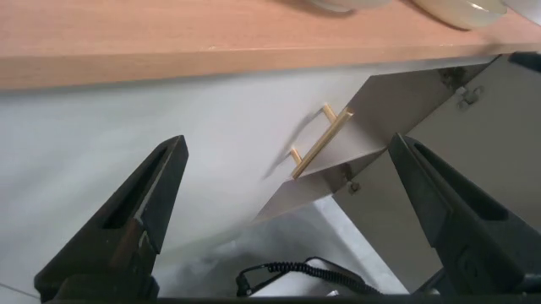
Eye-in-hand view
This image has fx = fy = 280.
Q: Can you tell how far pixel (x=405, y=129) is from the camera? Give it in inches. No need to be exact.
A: Approx. 27 in.
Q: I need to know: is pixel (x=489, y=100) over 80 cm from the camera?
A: Nope.
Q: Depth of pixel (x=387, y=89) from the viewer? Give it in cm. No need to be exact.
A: Approx. 69 cm.
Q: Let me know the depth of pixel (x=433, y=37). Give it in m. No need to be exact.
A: Approx. 0.26 m.
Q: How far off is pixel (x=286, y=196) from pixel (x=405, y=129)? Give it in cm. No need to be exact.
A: Approx. 39 cm.
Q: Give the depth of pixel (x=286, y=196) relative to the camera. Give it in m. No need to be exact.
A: Approx. 0.87 m.
